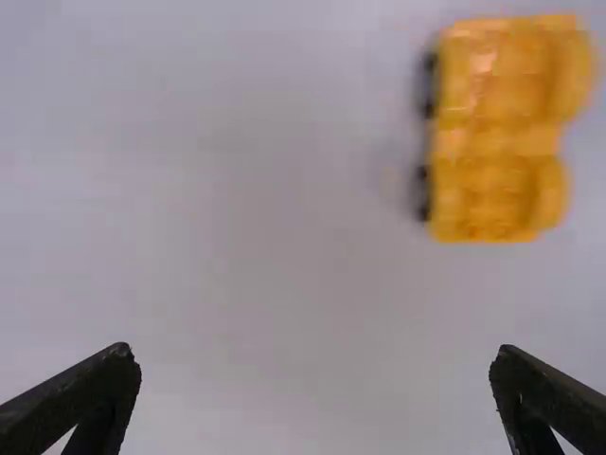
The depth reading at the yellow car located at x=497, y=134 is 14.7 centimeters.
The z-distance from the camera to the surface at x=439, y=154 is 15.2 centimeters.
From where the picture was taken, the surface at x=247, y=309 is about 22.0 centimeters away.
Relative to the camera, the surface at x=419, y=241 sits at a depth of 19.6 centimeters.
